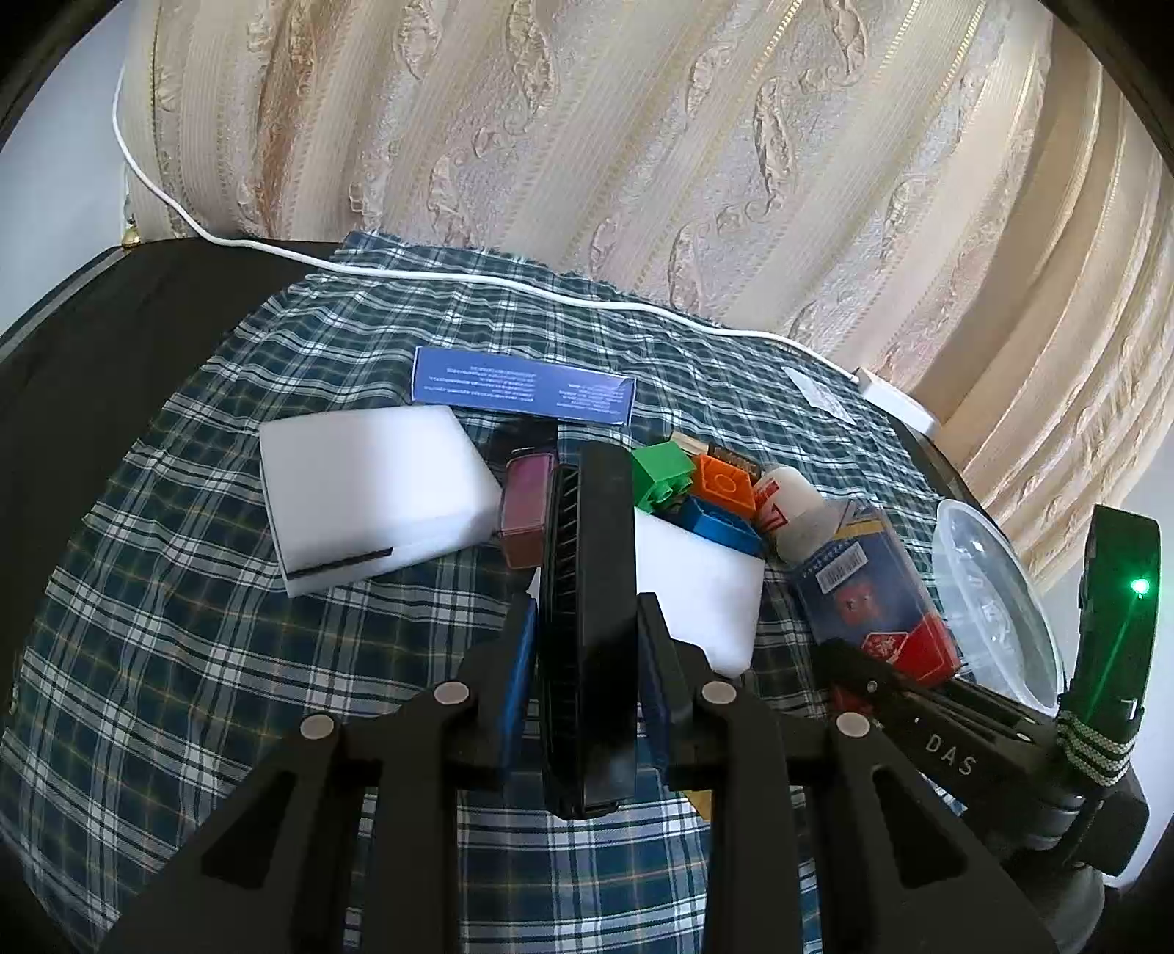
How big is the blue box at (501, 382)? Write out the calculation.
Real size ≈ 10.1 cm
Opposite edges: (412, 372), (633, 398)
Size in pixels = √((633 − 412)² + (398 − 372)²) = 223 px
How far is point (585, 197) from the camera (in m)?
0.357
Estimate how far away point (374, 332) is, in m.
0.262
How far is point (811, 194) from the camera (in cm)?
34.3
